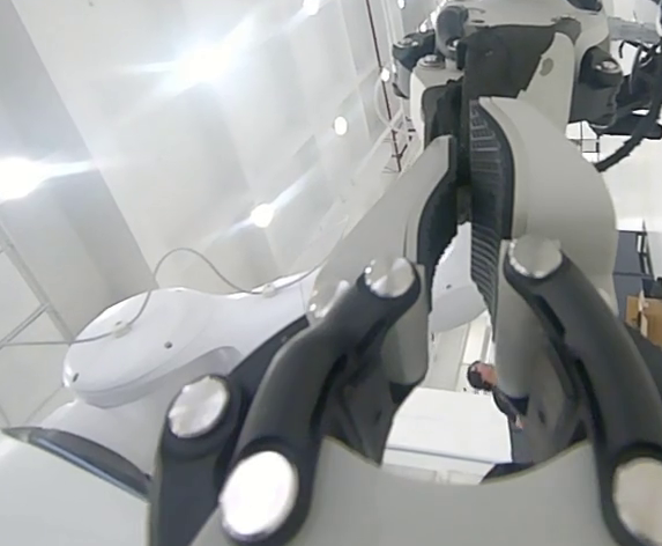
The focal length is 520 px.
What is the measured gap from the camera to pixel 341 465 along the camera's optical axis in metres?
0.07

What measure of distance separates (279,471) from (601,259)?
60mm

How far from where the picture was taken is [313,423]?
0.253 ft

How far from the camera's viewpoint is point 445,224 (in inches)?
4.30

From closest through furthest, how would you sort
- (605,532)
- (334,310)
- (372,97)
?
(605,532), (334,310), (372,97)

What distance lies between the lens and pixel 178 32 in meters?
5.10

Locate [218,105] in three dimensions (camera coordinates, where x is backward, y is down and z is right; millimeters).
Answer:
(-5497, -1753, -1138)

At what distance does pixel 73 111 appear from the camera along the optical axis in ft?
15.37

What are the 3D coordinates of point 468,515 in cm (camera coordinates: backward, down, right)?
(-6.7, 2.7, 1.7)

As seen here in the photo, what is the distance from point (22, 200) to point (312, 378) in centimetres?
551.7

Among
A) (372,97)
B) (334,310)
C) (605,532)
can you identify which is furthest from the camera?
(372,97)

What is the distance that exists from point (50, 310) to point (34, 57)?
84.11 inches

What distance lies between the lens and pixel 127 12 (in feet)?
15.63

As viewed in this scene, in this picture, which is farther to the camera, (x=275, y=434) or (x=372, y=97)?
(x=372, y=97)

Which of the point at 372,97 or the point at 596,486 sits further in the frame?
the point at 372,97

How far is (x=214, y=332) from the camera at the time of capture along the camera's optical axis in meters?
0.54

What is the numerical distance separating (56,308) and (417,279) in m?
5.78

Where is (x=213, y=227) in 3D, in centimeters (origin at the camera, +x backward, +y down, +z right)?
(-592.4, -55.0, -117.2)

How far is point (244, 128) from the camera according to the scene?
577.5cm

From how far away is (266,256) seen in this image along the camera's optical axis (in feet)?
20.80

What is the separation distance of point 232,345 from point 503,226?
18.34 inches

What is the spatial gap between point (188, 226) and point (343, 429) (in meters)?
5.82
